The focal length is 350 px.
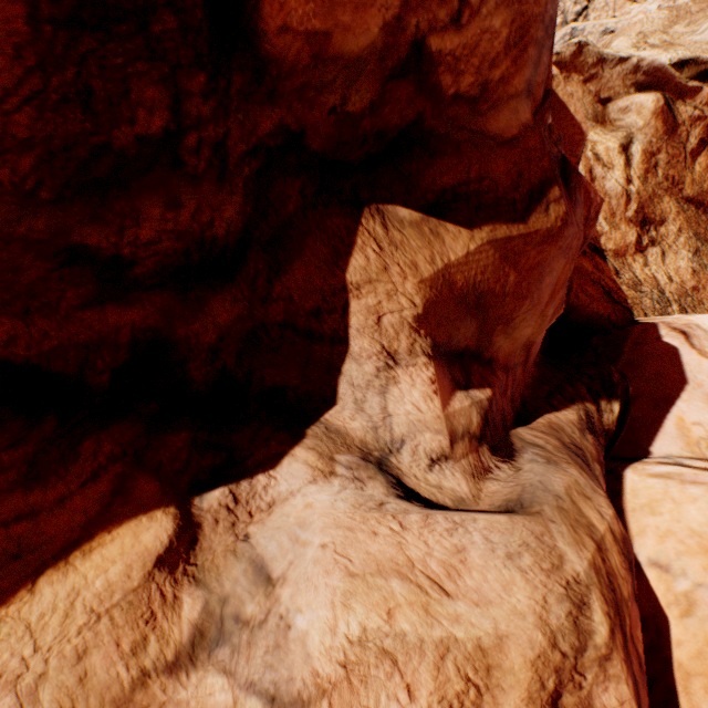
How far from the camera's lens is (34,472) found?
208 cm

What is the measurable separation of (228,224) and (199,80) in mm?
1028

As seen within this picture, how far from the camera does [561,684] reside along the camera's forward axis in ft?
6.38

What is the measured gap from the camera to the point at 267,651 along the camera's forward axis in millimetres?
1932

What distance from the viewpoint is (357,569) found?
6.61ft

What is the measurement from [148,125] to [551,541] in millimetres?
3987

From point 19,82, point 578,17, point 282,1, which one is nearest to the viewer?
point 19,82

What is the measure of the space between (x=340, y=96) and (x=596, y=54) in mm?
13326

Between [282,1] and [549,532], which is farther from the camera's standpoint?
[282,1]

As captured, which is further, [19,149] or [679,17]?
[679,17]

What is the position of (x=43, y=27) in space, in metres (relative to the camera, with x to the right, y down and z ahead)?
(-1.98, -2.08, 2.26)

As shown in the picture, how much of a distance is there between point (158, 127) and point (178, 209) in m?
0.57

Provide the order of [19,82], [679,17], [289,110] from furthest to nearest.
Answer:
1. [679,17]
2. [289,110]
3. [19,82]

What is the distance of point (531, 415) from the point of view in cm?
452

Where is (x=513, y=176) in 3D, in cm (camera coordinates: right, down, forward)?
(168, -186, 371)

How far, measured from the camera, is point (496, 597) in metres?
2.00

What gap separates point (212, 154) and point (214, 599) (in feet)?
10.3

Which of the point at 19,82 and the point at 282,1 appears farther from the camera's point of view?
the point at 282,1

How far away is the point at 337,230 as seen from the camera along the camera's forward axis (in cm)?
322

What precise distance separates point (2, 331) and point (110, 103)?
1.76 m

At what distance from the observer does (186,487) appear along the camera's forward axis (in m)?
2.30

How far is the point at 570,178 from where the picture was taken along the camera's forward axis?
4.59m

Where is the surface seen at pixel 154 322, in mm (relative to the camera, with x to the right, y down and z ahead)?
(-1596, -252, 2830)
